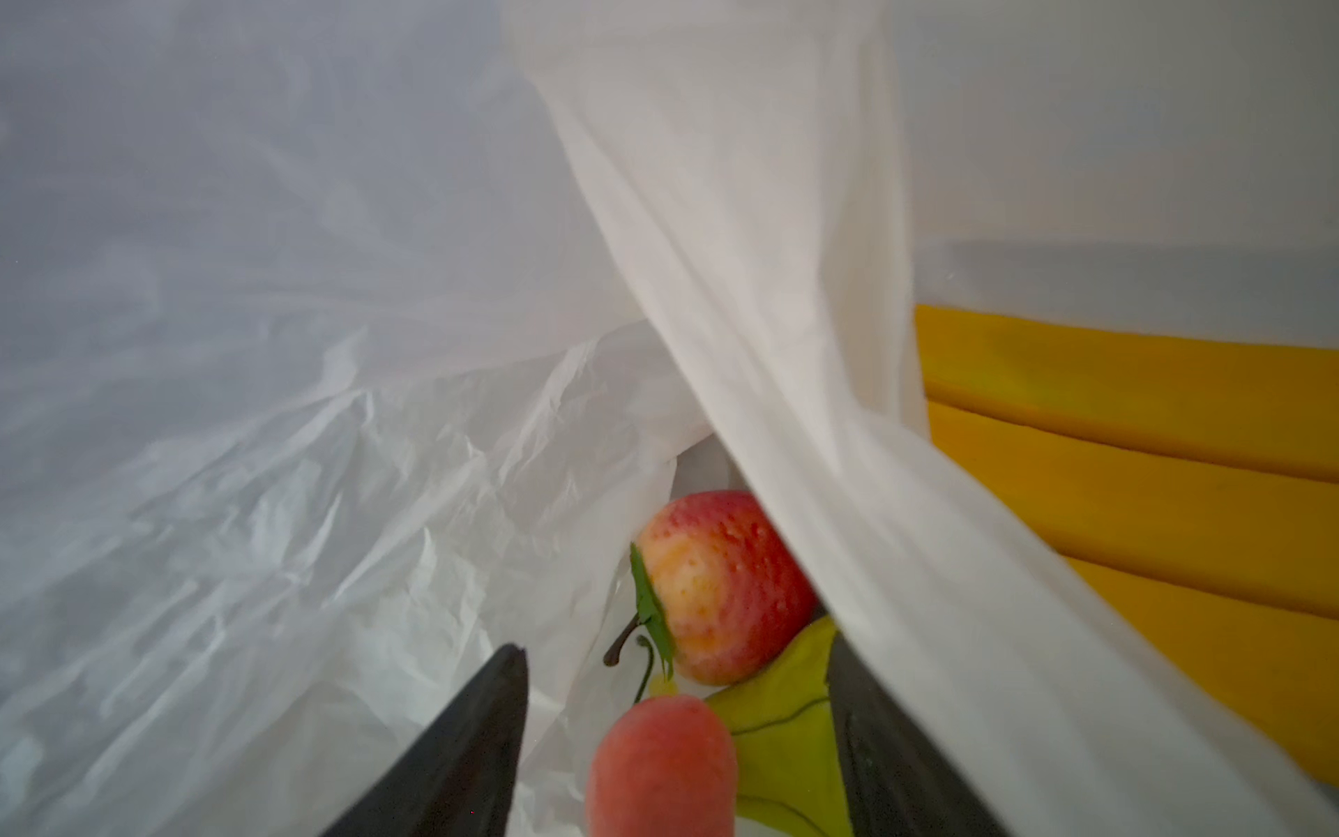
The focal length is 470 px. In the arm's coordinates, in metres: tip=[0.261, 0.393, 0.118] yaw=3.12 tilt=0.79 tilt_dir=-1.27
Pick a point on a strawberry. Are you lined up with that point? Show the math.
Strawberry: pixel (724, 586)
Spot straight below the gripper: (749, 603)
Gap right in the image ≈ 0.000 m
Gap up in the image ≈ 0.010 m
Image right, in the arm's axes = (cos(yaw), sin(yaw)) = (cos(3.12), sin(3.12)) = (-1.000, 0.022)
Image up, in the arm's axes = (-sin(yaw), cos(yaw)) = (-0.022, -1.000)
Move = gap right · image right + gap up · image up = 0.000 · (-1.000, 0.022) + 0.010 · (-0.022, -1.000) = (0.000, -0.010) m
New position = tip + move = (0.261, 0.393) + (0.000, -0.010) = (0.261, 0.383) m
Length of the move = √(0.000² + (-0.010)²) = 0.010 m
Lined up (within 0.02 m)? 0.010 < 0.02, so yes
